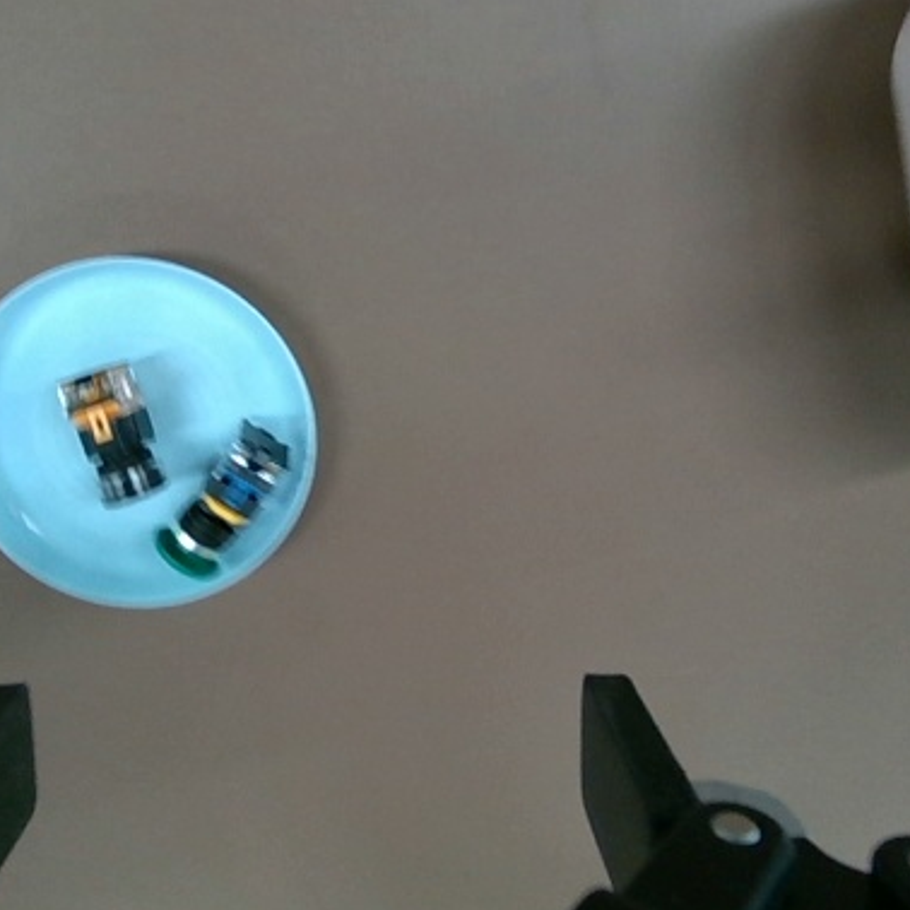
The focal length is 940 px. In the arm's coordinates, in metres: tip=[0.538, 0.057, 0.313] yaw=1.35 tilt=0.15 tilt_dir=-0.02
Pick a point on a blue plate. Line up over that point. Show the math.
Blue plate: pixel (210, 362)
Spot straight below the gripper: (331, 324)
Offset right in the image ≈ -0.063 m
Offset up in the image ≈ -0.018 m
Image right, in the arm's axes = (cos(yaw), sin(yaw)) = (cos(1.35), sin(1.35)) = (0.219, 0.976)
Image up, in the arm's axes = (-sin(yaw), cos(yaw)) = (-0.976, 0.219)
Move = offset right × image right + offset up × image up = -0.063 × (0.219, 0.976) + (-0.018) × (-0.976, 0.219) = (0.004, -0.065) m
Target = tip + move = (0.538, 0.057) + (0.004, -0.065) = (0.542, -0.008) m
Distance to move = √(0.004² + (-0.065)²) = 0.065 m
Lined up to begin with (within 0.02 m)? 0.065 ≥ 0.02, so no
